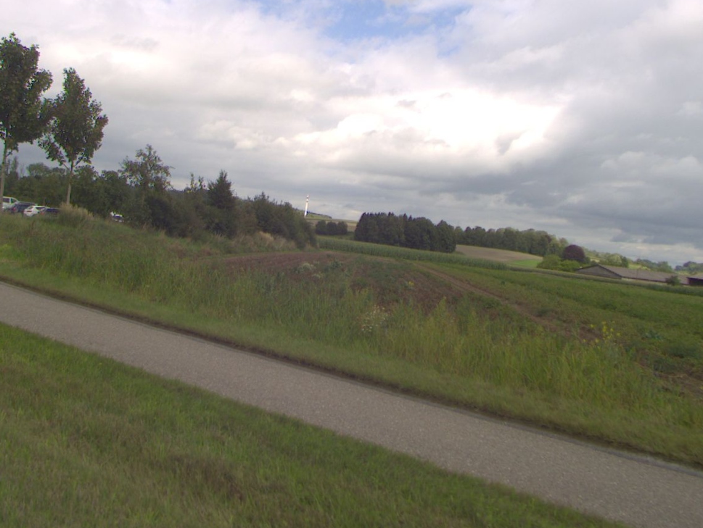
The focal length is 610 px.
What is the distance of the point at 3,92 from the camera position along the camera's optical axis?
69.4 ft

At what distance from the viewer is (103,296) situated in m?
11.6

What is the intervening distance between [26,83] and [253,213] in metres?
50.6

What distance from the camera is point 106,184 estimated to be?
52.3m

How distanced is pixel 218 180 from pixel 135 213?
19514 mm

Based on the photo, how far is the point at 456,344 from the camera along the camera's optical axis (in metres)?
9.14

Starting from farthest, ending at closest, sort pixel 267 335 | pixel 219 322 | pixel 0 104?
pixel 0 104 → pixel 219 322 → pixel 267 335

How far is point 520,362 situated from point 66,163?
89.0 ft

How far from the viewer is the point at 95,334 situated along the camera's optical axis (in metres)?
8.32

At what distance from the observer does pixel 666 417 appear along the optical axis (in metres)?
7.69

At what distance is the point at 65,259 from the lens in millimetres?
14540

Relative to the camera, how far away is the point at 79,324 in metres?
8.94

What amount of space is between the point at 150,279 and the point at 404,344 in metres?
6.21

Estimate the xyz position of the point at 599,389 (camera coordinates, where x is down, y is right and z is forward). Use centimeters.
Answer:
(155, 315, 817)

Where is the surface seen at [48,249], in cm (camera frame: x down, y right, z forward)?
(-35, -771, 1484)

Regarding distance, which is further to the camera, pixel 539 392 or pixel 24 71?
pixel 24 71

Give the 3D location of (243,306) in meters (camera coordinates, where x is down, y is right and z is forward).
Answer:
(0.79, -2.08, 11.58)

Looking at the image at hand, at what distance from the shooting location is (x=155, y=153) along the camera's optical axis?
37.0m

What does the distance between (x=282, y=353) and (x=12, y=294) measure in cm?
583

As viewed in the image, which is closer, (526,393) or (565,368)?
(526,393)

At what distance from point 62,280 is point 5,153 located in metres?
12.1

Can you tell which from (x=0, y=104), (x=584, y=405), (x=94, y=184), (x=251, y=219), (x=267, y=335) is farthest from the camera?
(x=251, y=219)

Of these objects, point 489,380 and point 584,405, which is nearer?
point 584,405
